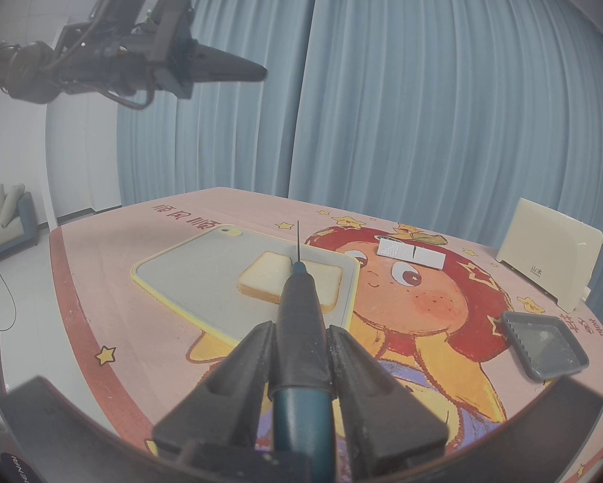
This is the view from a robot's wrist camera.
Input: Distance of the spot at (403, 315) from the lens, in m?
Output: 0.182 m
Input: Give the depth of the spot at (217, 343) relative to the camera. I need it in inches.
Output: 5.3 in
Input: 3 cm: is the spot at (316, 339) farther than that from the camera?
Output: yes
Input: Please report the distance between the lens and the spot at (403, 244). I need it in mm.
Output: 290 mm
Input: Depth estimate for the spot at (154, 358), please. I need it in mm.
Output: 108 mm
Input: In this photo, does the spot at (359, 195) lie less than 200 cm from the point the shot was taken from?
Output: yes
